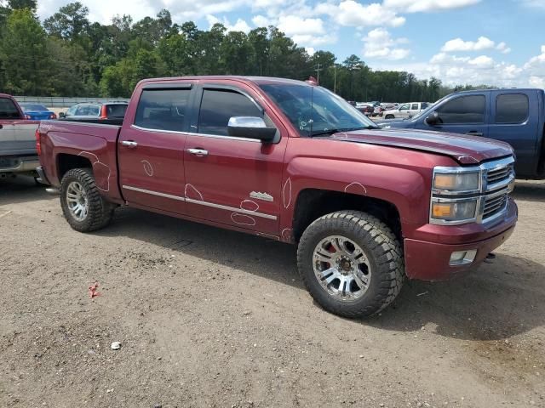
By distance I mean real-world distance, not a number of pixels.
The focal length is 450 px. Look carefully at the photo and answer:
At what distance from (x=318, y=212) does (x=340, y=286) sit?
0.71 m

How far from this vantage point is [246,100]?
427 centimetres

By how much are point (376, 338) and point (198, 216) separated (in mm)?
2194

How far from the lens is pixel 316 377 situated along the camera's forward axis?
9.66 ft

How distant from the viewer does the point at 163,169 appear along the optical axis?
4.81m

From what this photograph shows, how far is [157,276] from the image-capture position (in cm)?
453

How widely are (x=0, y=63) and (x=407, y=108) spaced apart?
215ft

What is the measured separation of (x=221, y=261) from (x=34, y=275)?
1.87 m

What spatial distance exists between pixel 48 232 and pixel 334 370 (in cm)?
453

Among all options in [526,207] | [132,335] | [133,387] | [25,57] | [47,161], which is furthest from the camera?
[25,57]

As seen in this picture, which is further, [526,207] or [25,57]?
[25,57]

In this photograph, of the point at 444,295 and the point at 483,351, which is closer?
the point at 483,351

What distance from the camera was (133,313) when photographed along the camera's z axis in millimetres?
3781

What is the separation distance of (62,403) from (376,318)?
7.73ft

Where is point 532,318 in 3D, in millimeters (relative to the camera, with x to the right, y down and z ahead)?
(2138, 941, 3729)

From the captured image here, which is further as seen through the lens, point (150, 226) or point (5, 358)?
point (150, 226)

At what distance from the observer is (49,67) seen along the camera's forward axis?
2972 inches

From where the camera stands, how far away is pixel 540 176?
316 inches

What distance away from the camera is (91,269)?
4719 millimetres

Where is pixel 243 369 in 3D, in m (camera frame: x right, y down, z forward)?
(-0.20, 1.11, 3.03)

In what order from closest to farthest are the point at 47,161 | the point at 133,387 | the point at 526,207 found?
1. the point at 133,387
2. the point at 47,161
3. the point at 526,207

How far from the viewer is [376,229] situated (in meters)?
3.47

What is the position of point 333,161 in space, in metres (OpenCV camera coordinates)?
(0.48, -0.34, 3.61)
